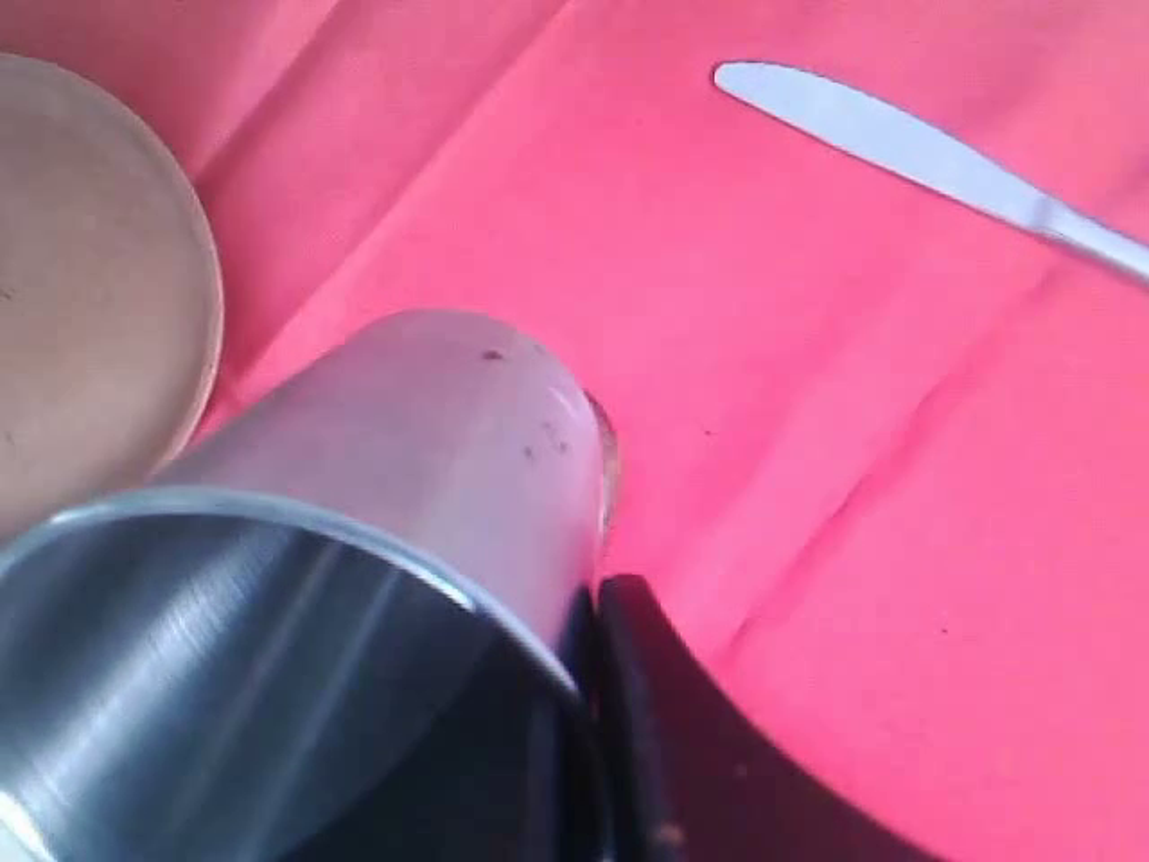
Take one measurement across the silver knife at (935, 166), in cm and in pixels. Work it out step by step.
Actual size ≈ 1.6 cm
Edges: (926, 188), (950, 135)
Size in the image = √((950 - 926)² + (188 - 135)²) = 58 px
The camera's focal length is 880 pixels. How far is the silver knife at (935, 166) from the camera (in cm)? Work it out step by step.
Distance from the camera = focal length · actual size / size in the image = 880 · 1.6 / 58 = 24.3 cm
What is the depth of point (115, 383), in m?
0.265
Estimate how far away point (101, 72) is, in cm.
27.0
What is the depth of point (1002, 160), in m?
0.253
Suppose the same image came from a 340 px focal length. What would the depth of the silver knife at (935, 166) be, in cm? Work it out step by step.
Distance from the camera = focal length · actual size / size in the image = 340 · 1.6 / 58 = 9.4 cm
